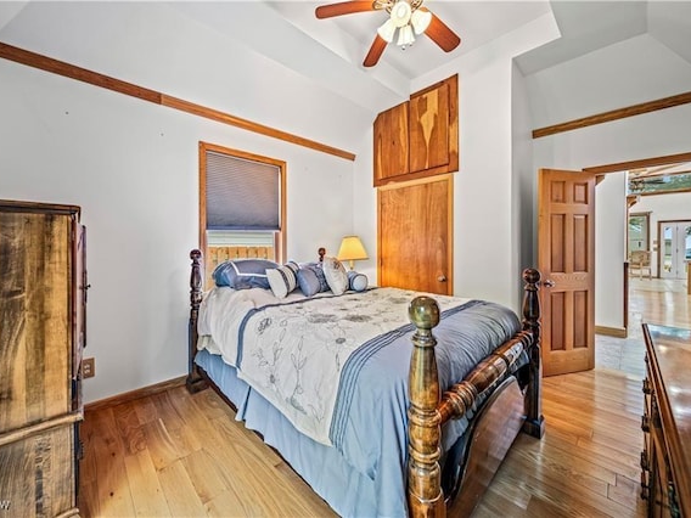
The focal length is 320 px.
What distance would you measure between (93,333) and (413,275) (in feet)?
10.2

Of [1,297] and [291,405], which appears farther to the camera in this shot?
[291,405]

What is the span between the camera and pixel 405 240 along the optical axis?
153 inches

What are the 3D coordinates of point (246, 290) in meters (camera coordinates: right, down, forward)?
(-0.76, 0.24, 2.38)

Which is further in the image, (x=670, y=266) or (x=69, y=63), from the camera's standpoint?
(x=670, y=266)

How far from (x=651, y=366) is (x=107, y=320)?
310cm

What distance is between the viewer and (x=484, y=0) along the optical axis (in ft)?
8.26

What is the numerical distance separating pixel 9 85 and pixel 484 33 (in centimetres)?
367

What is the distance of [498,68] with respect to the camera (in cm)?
306

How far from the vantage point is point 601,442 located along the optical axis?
201 centimetres

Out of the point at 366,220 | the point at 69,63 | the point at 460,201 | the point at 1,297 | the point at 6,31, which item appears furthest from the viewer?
the point at 366,220

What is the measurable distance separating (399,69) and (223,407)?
145 inches

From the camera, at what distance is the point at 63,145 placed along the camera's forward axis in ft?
6.89

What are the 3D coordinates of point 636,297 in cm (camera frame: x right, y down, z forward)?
(642, 85, 725)

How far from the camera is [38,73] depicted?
2.01 m

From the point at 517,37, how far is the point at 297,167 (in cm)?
241

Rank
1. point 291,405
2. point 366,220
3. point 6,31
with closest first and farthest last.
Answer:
point 291,405
point 6,31
point 366,220

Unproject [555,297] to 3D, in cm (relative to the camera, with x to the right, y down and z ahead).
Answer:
(205, 38, 319)

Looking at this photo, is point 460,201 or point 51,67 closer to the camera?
point 51,67

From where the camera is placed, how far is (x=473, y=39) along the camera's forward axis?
118 inches

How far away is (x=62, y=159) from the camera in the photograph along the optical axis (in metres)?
2.09

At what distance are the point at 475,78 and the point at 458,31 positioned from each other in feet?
1.63

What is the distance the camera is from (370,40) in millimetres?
2920
